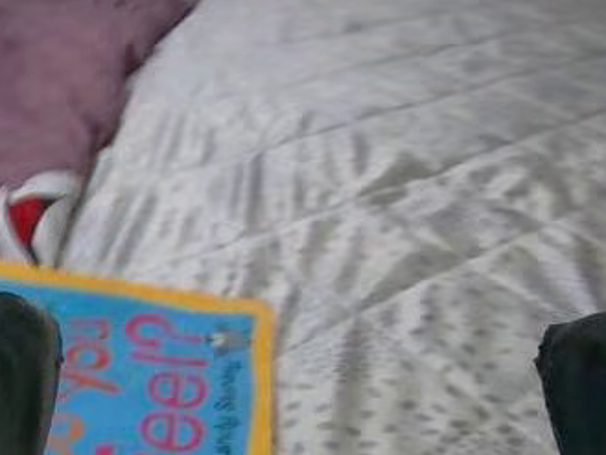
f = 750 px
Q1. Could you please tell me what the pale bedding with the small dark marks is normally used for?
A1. It is normally used to cover a bed.

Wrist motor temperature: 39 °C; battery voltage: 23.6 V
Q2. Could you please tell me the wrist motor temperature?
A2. The wrist motor temperature is 39 °C.

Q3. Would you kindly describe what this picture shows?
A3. A blue book with a yellow border lies on pale, patterned bedding, with purple fabric and something red and white at the left and dark gripper fingers at the lower edges.

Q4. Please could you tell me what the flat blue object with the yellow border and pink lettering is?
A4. It is a book.

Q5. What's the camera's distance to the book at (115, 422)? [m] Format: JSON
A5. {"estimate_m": 0.308}

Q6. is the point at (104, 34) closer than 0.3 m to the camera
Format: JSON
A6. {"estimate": false}

